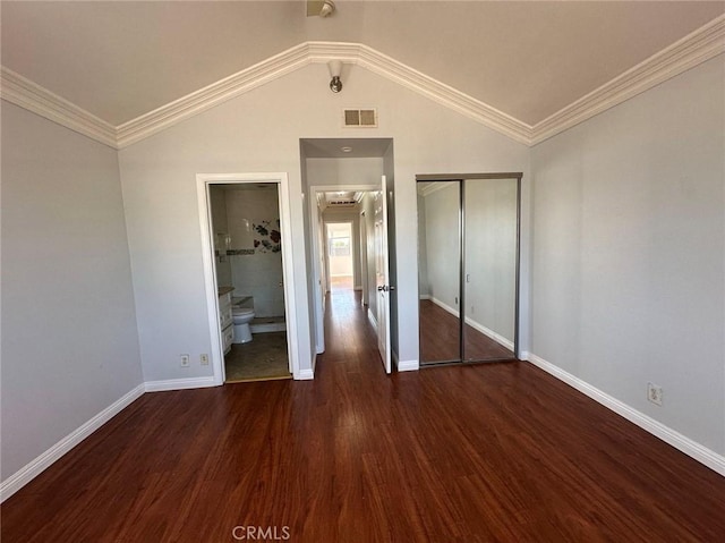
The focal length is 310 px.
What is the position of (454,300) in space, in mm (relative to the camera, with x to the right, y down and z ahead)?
(1086, 346, 3604)

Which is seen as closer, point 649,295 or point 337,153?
point 649,295

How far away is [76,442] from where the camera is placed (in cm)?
220

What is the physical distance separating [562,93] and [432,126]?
109 centimetres

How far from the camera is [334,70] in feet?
9.06

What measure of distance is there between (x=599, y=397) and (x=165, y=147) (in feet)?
14.2

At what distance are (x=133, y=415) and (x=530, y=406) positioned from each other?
10.9 ft

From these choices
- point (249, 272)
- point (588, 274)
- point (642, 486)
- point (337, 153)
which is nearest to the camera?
point (642, 486)

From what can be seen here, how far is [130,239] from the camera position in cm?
283

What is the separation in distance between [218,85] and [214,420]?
285 cm

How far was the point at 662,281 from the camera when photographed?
6.56 ft

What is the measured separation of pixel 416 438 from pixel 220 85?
3.31m

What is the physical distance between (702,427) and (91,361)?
415 cm

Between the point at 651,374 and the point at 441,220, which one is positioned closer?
the point at 651,374

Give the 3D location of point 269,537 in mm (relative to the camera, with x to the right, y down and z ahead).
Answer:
(-444, 1264, 1455)

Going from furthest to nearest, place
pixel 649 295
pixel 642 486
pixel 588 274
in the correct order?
1. pixel 588 274
2. pixel 649 295
3. pixel 642 486

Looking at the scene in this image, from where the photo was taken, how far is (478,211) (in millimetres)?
3398

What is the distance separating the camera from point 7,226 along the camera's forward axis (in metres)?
1.79

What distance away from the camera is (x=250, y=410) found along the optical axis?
2586 millimetres

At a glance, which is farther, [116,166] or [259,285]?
[259,285]

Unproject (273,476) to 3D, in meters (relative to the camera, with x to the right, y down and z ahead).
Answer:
(-0.54, 1.24, 1.85)

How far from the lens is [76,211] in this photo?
2281mm

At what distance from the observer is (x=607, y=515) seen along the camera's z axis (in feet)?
4.96
